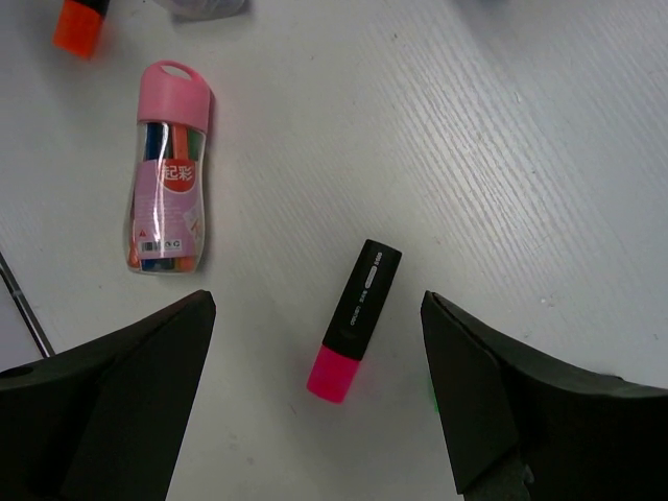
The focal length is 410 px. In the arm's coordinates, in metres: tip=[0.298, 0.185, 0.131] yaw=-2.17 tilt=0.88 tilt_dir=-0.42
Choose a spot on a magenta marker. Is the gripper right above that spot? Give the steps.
Magenta marker: at (353, 323)
Going straight down, the gripper lands at: (360, 279)
Gap right in the picture ≈ -0.003 m
Gap up in the picture ≈ -0.027 m
Picture right, in the arm's axes = (cos(yaw), sin(yaw)) = (cos(-2.17), sin(-2.17)) = (-0.564, -0.826)
Picture up, in the arm's axes = (-sin(yaw), cos(yaw)) = (0.826, -0.564)
Move = gap right × picture right + gap up × picture up = -0.003 × (-0.564, -0.826) + (-0.027) × (0.826, -0.564) = (-0.021, 0.018) m
New position = tip + move = (0.298, 0.185) + (-0.021, 0.018) = (0.277, 0.203) m
Length of the move = √((-0.021)² + 0.018²) = 0.028 m
Lined up (within 0.02 m)? 0.028 ≥ 0.02, so no
